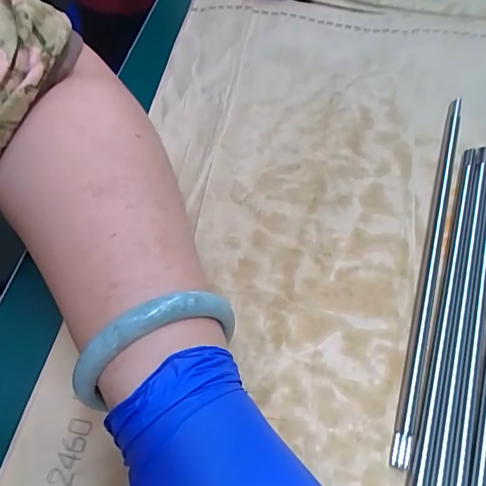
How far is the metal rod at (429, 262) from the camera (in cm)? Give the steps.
Opposite edges: (459, 98), (398, 468)
True span ~ 21.0 cm
Span in the image = sqrt((459 - 398)**2 + (468 - 98)**2) = 375 px
Focal length ~ 430 px
Depth = focal length * true span / span in the image = 430 * 21.0 / 375 = 24.1 cm
